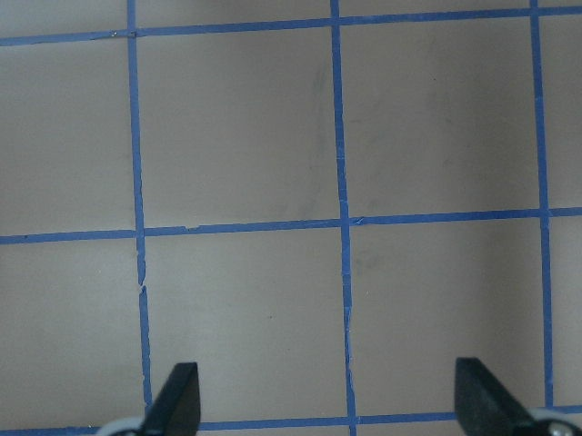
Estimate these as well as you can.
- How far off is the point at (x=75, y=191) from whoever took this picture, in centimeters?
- ~50.3 centimeters
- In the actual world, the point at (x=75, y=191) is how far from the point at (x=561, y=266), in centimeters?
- ~58.6 centimeters
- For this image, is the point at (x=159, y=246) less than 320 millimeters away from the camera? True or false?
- false
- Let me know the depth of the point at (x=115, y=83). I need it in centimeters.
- ~50.0 centimeters
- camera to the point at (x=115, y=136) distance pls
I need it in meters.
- ~0.501 meters
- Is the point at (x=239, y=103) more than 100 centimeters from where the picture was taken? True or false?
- false
